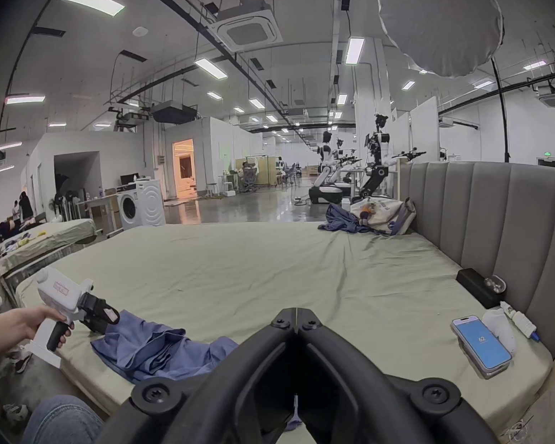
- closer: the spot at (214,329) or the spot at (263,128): The spot at (214,329)
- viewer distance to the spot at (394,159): 2217 mm
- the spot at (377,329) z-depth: 343 mm
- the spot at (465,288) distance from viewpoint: 381 mm
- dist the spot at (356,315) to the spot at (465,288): 348 mm
